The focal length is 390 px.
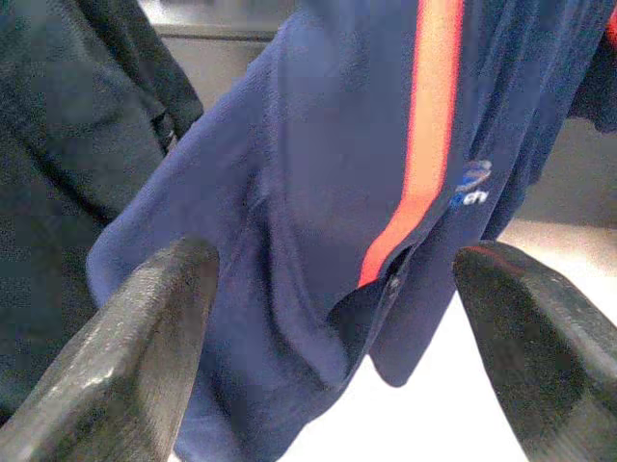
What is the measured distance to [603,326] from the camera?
0.061 meters

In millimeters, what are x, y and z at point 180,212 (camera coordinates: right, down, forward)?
(-42, -6, 124)

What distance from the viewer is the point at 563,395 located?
62mm

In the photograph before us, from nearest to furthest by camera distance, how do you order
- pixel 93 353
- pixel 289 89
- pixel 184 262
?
pixel 93 353, pixel 184 262, pixel 289 89

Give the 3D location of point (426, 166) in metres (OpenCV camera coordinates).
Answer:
(0.043, -0.024, 0.146)

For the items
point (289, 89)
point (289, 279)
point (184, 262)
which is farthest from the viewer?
point (289, 279)

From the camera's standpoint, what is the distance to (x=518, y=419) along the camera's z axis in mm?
74

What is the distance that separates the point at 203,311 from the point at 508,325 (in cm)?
6.4

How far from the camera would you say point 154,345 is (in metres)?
0.063

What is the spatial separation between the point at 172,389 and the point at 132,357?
1.2 centimetres

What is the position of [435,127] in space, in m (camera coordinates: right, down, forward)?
(0.043, -0.037, 0.136)

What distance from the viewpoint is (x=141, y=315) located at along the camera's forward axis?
0.061 meters

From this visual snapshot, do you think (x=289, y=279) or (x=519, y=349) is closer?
(x=519, y=349)

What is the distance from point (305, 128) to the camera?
0.126m

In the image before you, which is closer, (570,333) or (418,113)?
(570,333)

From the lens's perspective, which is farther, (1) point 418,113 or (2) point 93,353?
(1) point 418,113

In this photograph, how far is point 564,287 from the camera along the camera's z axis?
0.230 ft

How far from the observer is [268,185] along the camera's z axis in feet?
0.443

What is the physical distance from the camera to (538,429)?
2.69 inches

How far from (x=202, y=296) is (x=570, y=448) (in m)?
0.072
